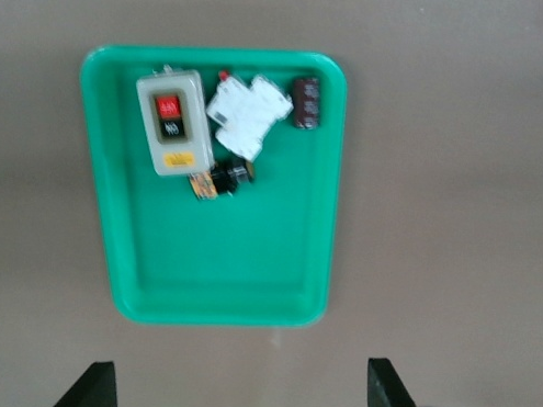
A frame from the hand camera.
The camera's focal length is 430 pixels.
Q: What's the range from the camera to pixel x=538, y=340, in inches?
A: The z-distance from the camera to pixel x=538, y=340 is 23 in.
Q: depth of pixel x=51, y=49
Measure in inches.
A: From the viewpoint of this photo, pixel x=51, y=49 is 17 in away.
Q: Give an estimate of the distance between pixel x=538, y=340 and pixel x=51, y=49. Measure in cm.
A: The 3D distance between pixel x=538, y=340 and pixel x=51, y=49 comes to 71 cm.
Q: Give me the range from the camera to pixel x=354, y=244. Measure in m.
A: Pixel x=354, y=244 appears at a camera distance of 0.52 m.
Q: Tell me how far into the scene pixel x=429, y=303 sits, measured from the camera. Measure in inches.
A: Relative to the camera, pixel x=429, y=303 sits at a depth of 22 in.
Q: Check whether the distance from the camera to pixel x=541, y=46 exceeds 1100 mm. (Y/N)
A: N.
